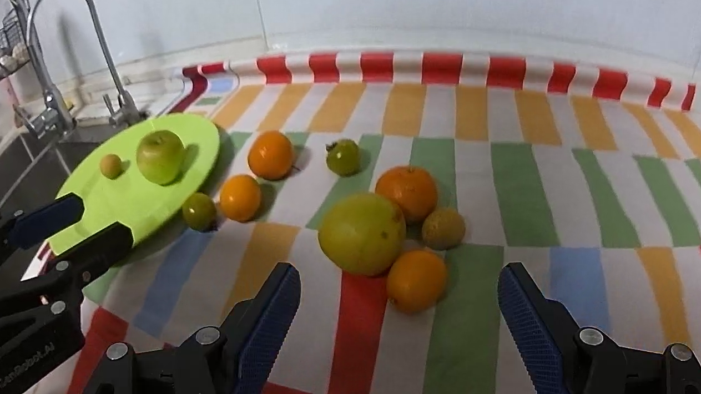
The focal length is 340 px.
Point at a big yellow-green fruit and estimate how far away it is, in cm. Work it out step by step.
Pixel: (361, 233)
Opposite edges: (339, 266), (386, 198)
Apparent size = √((386 - 339)² + (266 - 198)²) = 83 px
Real size ≈ 4.6 cm
Distance = focal length · real size / apparent size = 340 · 4.6 / 83 = 18.8 cm
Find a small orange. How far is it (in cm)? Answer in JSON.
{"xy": [272, 156], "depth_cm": 25.5}
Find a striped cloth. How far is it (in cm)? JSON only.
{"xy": [620, 203], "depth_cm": 23.3}
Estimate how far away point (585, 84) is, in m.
0.353
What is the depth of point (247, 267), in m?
0.207
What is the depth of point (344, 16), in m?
0.372
